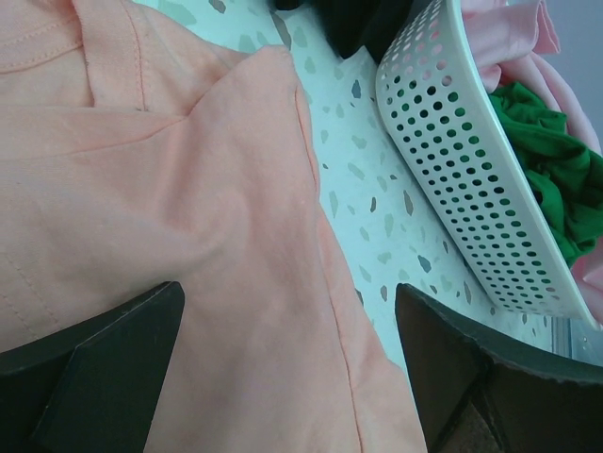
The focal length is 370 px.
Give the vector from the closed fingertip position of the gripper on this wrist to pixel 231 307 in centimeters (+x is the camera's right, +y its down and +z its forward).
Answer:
(-2.6, 1.0, 1.6)

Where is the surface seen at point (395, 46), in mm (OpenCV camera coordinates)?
(72, -151, 301)

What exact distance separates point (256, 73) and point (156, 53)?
0.049 m

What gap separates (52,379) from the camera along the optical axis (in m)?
0.072

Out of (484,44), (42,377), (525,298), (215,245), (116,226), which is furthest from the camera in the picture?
(525,298)

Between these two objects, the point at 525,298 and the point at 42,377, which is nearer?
the point at 42,377

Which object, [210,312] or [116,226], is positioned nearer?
[116,226]

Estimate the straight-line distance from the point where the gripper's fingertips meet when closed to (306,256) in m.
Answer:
0.039

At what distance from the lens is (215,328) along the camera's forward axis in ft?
0.526

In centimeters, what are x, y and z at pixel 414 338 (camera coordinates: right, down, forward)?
(3.5, 3.6, 12.2)

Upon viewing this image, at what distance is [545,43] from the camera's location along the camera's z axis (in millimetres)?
314

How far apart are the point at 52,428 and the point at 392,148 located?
0.967 ft

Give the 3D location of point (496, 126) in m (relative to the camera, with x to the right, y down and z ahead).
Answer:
(0.124, -0.068, 0.241)

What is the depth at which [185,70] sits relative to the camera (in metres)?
0.171

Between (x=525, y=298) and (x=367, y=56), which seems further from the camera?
(x=525, y=298)

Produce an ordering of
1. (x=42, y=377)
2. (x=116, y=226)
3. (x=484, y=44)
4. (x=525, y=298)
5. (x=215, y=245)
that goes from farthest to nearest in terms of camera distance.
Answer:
(x=525, y=298), (x=484, y=44), (x=215, y=245), (x=116, y=226), (x=42, y=377)

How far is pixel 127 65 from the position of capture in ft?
0.500

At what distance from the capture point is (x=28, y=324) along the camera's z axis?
4.47 inches

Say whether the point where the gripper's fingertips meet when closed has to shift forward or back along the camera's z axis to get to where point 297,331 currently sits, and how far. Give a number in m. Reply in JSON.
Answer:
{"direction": "forward", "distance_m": 0.033}

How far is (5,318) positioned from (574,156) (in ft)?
1.101

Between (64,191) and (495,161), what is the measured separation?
10.26 inches

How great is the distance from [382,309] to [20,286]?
204 mm

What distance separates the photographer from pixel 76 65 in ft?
0.470

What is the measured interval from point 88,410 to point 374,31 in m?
0.306

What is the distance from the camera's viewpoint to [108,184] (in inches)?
5.44

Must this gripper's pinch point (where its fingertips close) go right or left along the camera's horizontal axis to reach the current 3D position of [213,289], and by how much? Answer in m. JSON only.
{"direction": "left", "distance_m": 0.033}

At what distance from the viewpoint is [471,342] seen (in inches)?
3.38
